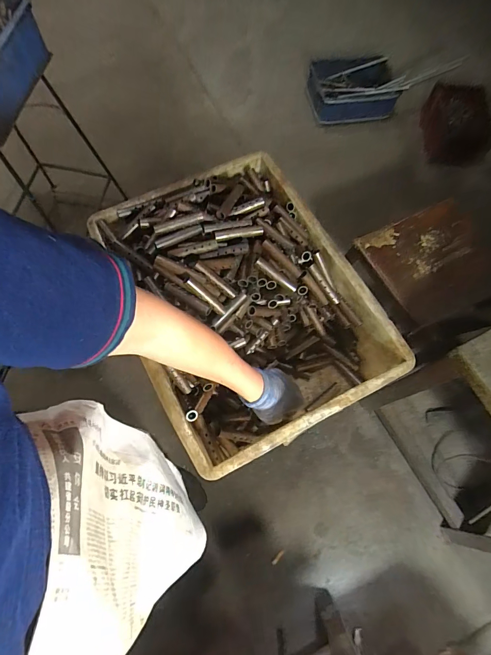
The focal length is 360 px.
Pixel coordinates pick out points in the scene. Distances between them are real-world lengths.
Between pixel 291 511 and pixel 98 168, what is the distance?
1.479 m

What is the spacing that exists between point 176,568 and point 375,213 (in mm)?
1583

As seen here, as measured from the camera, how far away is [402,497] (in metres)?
1.195

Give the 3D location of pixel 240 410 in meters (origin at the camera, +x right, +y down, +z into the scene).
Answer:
(-0.008, 0.137, 0.589)

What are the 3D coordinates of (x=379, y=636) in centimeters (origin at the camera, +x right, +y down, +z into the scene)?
(39.3, 90.7, 104.4)

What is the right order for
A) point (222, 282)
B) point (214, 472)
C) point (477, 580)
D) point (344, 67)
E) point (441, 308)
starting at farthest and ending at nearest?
point (344, 67) → point (477, 580) → point (441, 308) → point (222, 282) → point (214, 472)

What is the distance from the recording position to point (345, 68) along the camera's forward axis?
193.3 cm

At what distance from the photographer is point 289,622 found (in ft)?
3.462

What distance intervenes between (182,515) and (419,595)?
3.406 feet

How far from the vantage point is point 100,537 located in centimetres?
32.4

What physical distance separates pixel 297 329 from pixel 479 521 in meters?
0.963

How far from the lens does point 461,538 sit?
3.420ft

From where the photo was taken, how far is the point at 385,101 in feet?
6.018

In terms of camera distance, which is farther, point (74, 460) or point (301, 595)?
point (301, 595)

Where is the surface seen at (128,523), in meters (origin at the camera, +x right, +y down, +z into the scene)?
(-0.124, 0.207, 0.375)

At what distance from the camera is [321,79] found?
198.6cm

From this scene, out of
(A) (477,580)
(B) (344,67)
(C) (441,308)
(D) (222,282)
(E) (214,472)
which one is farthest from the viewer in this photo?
(B) (344,67)

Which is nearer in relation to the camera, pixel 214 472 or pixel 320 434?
pixel 214 472

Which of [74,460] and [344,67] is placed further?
[344,67]

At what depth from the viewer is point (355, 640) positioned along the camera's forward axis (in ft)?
2.828

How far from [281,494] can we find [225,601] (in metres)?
0.351

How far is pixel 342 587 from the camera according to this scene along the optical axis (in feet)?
3.614

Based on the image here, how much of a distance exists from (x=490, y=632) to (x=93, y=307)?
4.984ft
